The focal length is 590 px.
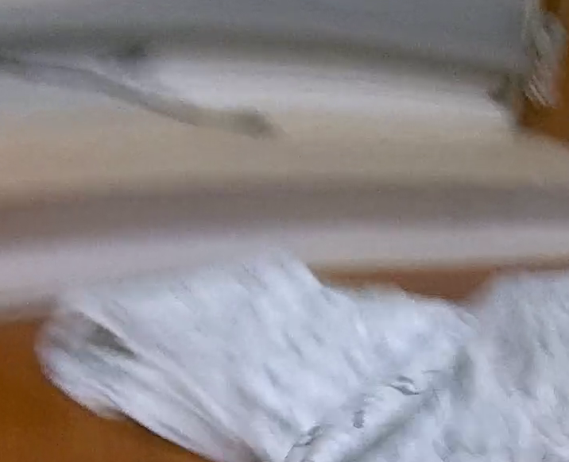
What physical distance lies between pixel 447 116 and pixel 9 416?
18.74 inches

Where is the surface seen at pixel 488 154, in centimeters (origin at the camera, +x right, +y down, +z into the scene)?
(16.0, -6.4, 45.1)

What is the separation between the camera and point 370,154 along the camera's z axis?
411mm

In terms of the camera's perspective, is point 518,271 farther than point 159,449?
Yes

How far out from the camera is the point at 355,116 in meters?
0.501

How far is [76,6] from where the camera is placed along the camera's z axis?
1.352 ft

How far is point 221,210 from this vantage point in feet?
1.416

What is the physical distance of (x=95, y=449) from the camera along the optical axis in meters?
0.253

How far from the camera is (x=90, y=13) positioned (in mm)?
417

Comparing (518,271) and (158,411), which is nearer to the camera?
(158,411)

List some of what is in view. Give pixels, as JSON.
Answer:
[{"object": "patterned white garment", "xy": [474, 402]}, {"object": "window sill", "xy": [197, 182]}]

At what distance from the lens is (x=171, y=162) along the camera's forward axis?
36.2cm

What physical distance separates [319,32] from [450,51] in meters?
0.136

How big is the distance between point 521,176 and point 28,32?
405 millimetres

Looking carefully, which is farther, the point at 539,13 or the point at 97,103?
the point at 539,13

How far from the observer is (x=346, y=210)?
0.468 meters

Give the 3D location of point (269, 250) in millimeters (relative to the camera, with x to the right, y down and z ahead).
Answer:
(-12, 15, 454)

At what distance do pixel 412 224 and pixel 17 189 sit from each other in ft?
1.024
